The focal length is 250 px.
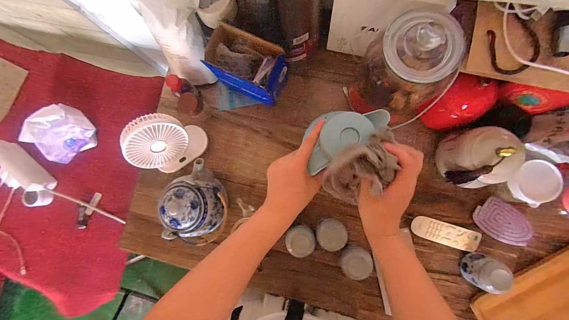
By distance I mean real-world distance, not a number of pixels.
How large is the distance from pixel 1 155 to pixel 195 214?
730mm

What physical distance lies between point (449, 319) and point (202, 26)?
66.0 cm

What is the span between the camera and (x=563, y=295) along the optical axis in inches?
20.06

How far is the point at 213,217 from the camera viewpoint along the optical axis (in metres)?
0.537

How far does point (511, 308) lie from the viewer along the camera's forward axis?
20.24 inches

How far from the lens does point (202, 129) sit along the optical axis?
595 mm

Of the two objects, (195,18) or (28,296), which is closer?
(195,18)

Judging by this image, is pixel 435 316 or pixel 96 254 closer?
pixel 435 316

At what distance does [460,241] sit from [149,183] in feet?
2.422

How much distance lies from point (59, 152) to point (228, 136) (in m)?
0.520

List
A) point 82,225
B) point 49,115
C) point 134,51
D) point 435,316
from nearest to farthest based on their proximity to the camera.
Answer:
point 435,316
point 49,115
point 82,225
point 134,51

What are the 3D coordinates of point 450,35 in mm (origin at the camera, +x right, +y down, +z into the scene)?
(244, -183, 360)

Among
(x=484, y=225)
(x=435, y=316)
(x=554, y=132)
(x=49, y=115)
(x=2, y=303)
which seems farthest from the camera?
(x=2, y=303)

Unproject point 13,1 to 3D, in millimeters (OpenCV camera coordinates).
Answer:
(-797, -466, 721)

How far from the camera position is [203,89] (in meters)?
0.610

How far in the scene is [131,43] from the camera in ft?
2.727

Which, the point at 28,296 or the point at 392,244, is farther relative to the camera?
the point at 28,296

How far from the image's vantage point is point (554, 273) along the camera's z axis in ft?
1.681

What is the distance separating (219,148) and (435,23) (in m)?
0.484

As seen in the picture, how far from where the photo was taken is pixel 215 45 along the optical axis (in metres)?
0.489

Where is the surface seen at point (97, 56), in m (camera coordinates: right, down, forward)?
(-0.782, -0.434, 1.022)

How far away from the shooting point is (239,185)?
59.9cm

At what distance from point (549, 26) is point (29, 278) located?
4.439ft
